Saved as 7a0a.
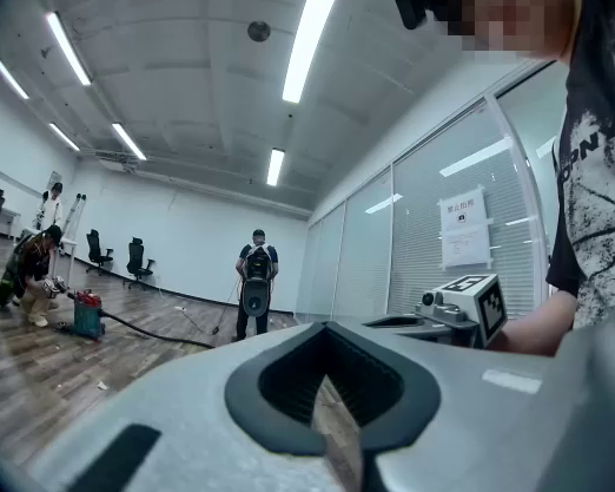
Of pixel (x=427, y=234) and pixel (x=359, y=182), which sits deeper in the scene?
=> Pixel (x=359, y=182)
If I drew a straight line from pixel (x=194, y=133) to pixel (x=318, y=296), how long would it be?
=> Around 14.4 ft
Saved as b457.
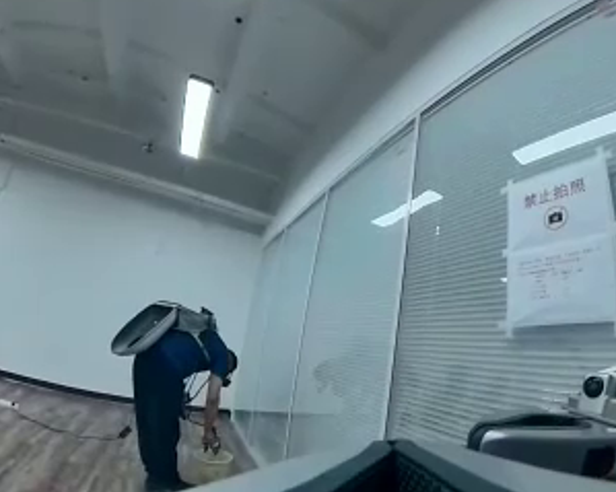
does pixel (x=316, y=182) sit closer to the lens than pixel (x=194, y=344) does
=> No
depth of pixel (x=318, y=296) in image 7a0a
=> Around 9.9 ft
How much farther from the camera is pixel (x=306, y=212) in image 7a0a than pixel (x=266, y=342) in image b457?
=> 4.9 ft
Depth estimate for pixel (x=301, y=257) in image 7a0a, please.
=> Around 15.5 ft
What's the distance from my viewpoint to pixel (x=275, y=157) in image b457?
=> Around 14.3 ft
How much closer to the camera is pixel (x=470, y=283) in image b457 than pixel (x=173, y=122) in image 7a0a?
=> 6.4 ft
